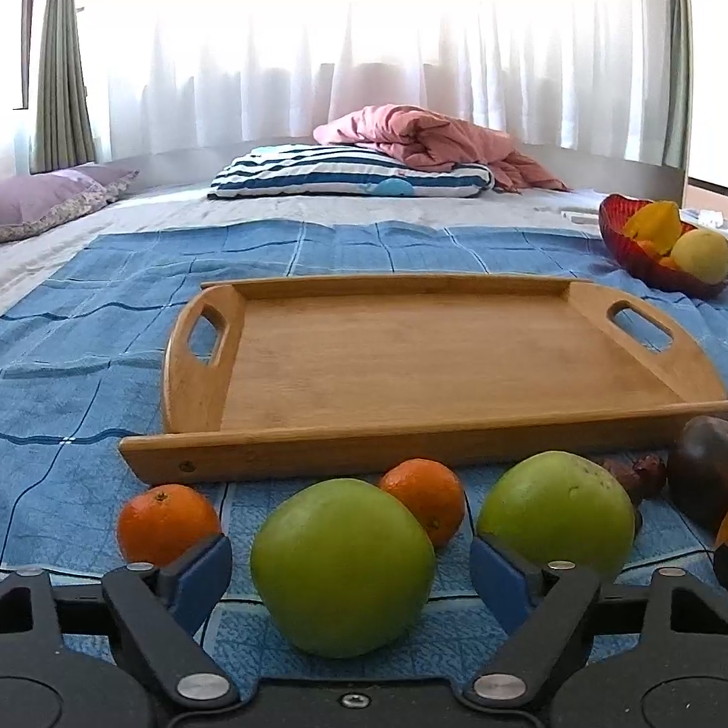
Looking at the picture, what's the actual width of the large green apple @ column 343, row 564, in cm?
5.3 centimeters
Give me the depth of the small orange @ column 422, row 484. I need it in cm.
18.9 centimeters
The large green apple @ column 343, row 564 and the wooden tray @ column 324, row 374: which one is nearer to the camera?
The large green apple
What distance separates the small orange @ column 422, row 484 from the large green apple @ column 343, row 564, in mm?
61 millimeters
